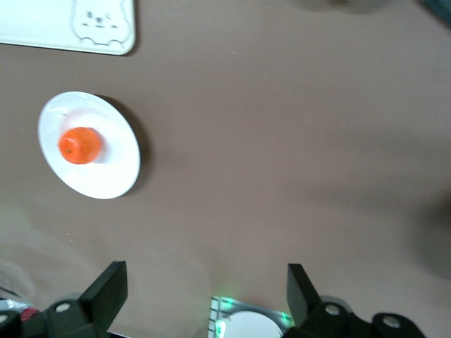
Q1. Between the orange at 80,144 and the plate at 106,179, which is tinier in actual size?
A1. The orange

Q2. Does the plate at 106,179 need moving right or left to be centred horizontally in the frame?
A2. Right

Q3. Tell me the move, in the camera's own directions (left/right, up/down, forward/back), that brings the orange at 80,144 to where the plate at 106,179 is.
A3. 1.6 centimeters right / 7.0 centimeters down / 7.4 centimeters forward

